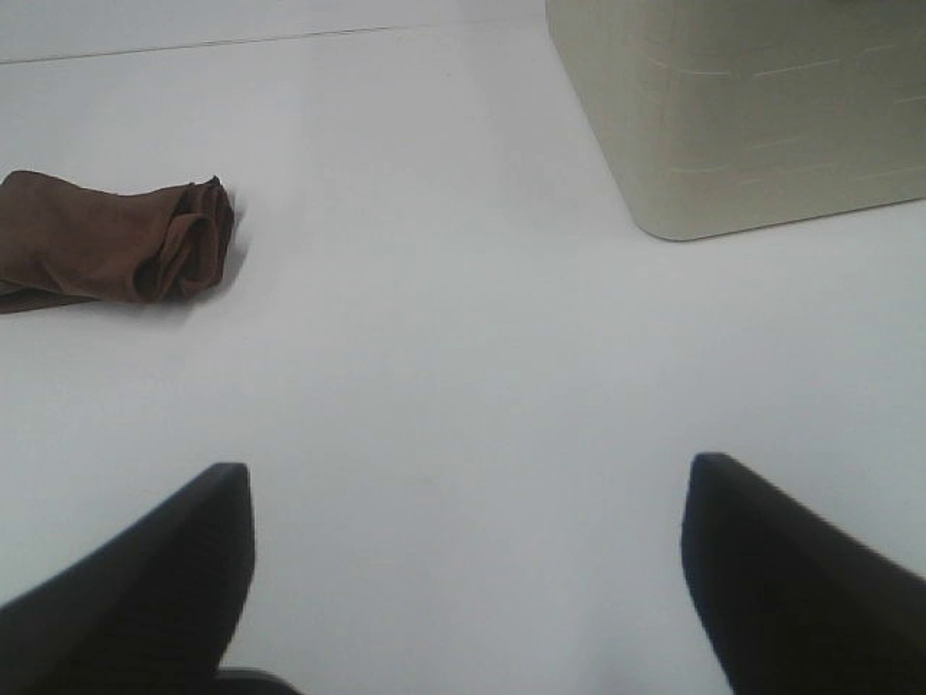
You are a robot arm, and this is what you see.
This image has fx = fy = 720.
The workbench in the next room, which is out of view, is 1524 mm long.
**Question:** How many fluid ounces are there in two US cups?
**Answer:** 16 fluid ounces

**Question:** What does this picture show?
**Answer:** A folded brown cloth lies on a white surface near a large beige object, with two dark gripper fingers at the bottom of the view.

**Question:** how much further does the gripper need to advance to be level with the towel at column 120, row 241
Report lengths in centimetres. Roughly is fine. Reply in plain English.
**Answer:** In the pointing direction, the distance still to close between the jaws and the towel at column 120, row 241 is 37cm.

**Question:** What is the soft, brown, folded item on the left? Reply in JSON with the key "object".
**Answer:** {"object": "cloth"}

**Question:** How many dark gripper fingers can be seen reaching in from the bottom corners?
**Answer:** Two fingers

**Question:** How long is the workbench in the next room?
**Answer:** The workbench in the next room is 1524 mm long.

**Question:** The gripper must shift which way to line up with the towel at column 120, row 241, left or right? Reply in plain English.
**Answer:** Aligning the TCP with the towel at column 120, row 241 requires a shift to the left.

